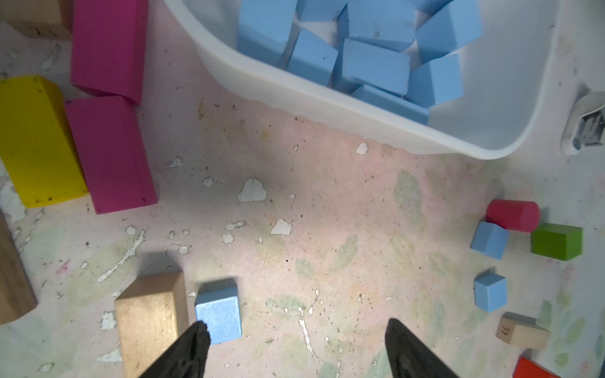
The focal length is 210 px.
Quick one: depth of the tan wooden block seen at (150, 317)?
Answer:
~122 millimetres
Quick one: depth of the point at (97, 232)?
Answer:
~133 millimetres
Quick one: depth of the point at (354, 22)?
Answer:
~149 millimetres
